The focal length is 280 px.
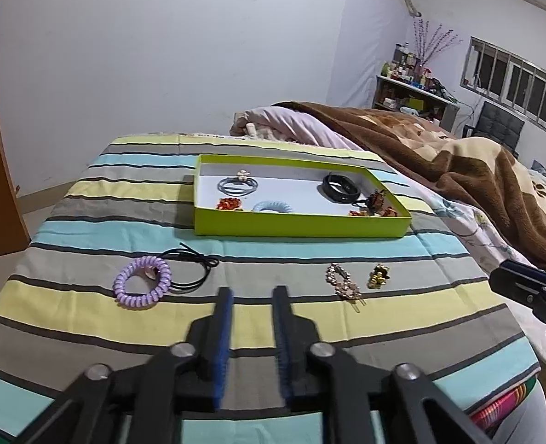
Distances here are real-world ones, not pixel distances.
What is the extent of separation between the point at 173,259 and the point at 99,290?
3.15 inches

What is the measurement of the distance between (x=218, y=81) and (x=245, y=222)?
132.0 centimetres

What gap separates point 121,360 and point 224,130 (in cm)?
153.6

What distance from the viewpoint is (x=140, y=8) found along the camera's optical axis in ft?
2.89

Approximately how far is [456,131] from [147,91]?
100.93 inches

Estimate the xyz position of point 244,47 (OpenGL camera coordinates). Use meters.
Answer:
(-0.136, 0.952, -1.329)

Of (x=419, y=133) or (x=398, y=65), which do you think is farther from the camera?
(x=398, y=65)

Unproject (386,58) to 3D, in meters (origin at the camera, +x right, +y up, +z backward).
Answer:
(1.087, 1.510, -2.179)

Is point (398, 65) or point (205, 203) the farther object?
point (398, 65)

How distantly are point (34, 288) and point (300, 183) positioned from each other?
383mm

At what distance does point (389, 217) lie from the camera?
33.7 cm

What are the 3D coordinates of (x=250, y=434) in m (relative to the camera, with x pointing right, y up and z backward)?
(-0.011, -0.135, -0.143)

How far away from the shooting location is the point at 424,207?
45.5cm

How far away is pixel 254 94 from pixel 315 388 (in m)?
1.69

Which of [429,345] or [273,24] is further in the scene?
[273,24]

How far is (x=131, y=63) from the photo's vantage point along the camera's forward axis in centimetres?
101.5

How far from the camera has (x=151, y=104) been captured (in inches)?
46.99

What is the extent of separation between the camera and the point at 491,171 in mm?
663

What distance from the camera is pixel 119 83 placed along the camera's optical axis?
3.385 ft

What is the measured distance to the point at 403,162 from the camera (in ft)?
2.57

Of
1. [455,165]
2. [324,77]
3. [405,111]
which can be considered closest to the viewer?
[455,165]

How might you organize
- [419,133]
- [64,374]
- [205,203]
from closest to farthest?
1. [64,374]
2. [205,203]
3. [419,133]

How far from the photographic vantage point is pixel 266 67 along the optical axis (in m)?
1.49
